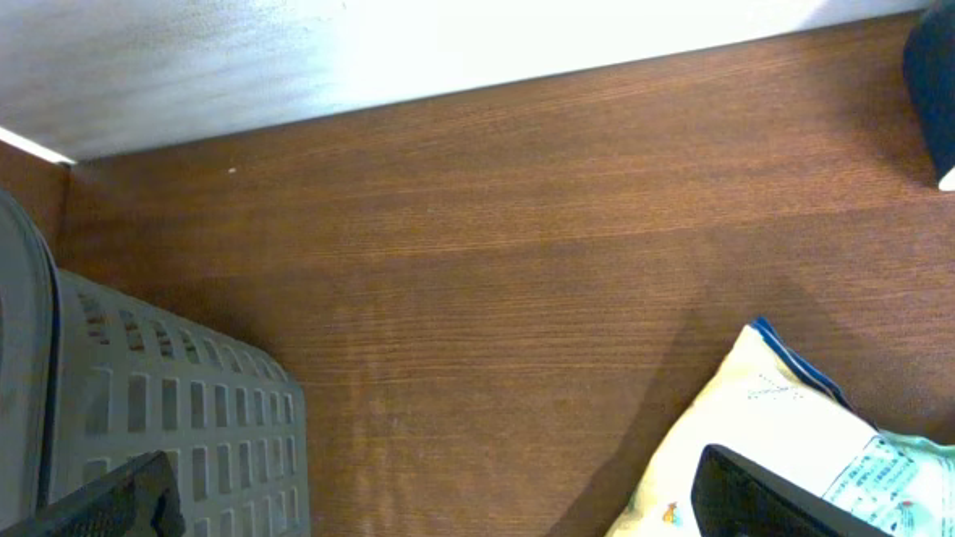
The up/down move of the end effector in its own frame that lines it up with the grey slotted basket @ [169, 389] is 10.4 cm down.
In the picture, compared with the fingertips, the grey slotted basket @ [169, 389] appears higher.
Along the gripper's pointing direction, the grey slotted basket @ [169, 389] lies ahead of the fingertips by 16.7 cm.
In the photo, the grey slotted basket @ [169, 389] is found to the left of the gripper.
